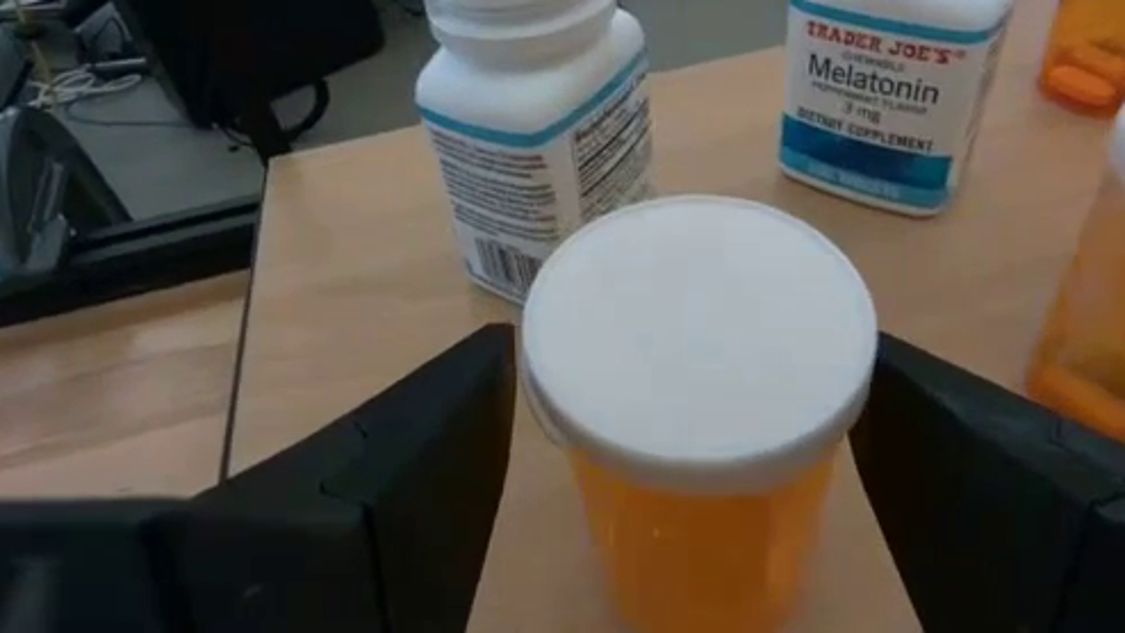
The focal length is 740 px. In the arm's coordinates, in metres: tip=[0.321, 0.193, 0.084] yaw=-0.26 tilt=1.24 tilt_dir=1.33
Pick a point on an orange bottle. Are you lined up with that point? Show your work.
Orange bottle: at (695, 433)
Going straight down, the gripper lands at: (687, 363)
Offset right in the picture ≈ 0.000 m
Offset up in the picture ≈ -0.023 m
Picture right, in the arm's axes = (cos(yaw), sin(yaw)) = (cos(-0.26), sin(-0.26)) = (0.966, -0.257)
Picture up, in the arm's axes = (-sin(yaw), cos(yaw)) = (0.257, 0.966)
Move = offset right · picture right + offset up · picture up = 0.000 · (0.966, -0.257) + (-0.023) · (0.257, 0.966) = (-0.006, -0.022) m
Goal = tip + move = (0.321, 0.193) + (-0.006, -0.022) = (0.315, 0.171) m
Length of the move = √((-0.006)² + (-0.022)²) = 0.023 m
Lined up (within 0.02 m)? 0.023 ≥ 0.02, so no
